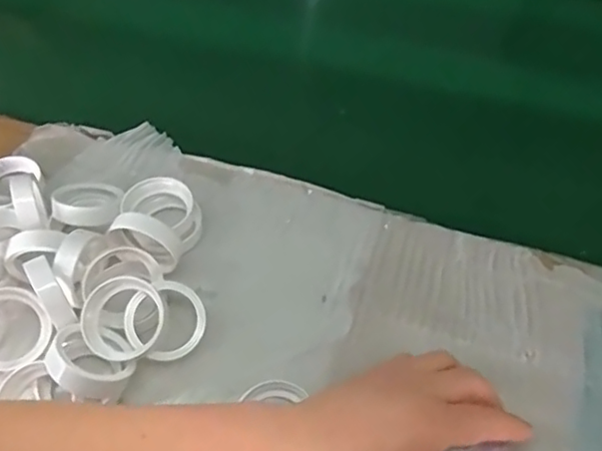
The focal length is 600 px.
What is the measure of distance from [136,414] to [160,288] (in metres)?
0.116

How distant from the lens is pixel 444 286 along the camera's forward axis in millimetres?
432

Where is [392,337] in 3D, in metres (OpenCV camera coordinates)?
(0.063, 0.077, 0.408)

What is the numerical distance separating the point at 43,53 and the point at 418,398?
1.218 m

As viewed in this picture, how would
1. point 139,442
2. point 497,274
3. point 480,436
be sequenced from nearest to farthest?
point 139,442, point 480,436, point 497,274

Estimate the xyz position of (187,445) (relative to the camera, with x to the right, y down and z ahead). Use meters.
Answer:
(-0.056, 0.108, 0.294)

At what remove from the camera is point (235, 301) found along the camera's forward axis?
0.429 meters

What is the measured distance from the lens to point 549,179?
22.05 inches

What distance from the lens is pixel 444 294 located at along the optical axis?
1.403 ft

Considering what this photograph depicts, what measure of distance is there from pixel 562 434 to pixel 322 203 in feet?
0.780

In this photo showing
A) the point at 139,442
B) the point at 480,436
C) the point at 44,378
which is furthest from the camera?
the point at 44,378

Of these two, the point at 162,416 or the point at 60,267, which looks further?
the point at 60,267

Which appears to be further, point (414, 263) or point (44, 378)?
point (414, 263)

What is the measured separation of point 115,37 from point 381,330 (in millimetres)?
975

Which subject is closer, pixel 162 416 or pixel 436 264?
pixel 162 416

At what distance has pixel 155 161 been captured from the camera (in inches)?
19.94

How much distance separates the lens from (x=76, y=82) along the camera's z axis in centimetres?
132.0

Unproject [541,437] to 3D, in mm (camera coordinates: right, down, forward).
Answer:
(148, 131, 368)

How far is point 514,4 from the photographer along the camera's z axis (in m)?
0.707

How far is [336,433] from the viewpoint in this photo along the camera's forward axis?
0.980 feet

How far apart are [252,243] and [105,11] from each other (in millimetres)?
834

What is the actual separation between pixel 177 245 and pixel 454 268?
0.206 metres

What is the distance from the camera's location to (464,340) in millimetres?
407
